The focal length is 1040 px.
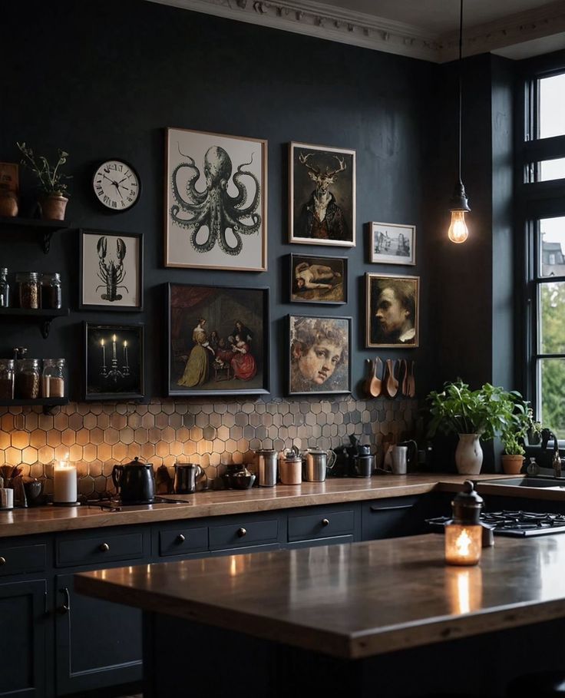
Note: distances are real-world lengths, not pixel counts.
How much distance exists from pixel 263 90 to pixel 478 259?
6.06 ft

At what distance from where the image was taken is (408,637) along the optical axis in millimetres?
2484

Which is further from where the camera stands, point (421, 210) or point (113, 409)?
point (421, 210)

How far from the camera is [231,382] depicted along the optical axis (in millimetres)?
6098

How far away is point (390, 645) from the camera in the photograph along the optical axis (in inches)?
96.1

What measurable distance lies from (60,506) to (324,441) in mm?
1931

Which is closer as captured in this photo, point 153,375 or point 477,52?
point 153,375

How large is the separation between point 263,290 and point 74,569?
2155mm

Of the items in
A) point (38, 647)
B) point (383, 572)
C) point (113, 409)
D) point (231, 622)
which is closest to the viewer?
point (231, 622)

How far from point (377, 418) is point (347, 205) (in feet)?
4.61

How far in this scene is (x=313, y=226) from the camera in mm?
6500

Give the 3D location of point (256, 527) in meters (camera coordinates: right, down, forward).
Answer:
(-0.14, 0.94, 5.45)

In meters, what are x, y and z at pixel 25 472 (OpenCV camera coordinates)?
(-1.32, 0.63, 5.31)

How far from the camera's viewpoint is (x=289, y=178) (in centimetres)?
639

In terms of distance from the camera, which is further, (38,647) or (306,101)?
(306,101)

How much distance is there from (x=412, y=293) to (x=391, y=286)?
210mm

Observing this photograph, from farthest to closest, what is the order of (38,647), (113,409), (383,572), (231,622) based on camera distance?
(113,409)
(38,647)
(383,572)
(231,622)

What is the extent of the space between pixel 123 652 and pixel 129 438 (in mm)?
1200

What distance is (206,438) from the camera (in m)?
6.03

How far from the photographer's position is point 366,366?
681cm

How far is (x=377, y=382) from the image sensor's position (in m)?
6.81

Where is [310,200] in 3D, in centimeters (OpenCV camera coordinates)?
(18, -93, 648)

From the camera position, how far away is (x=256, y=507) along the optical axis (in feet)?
17.7
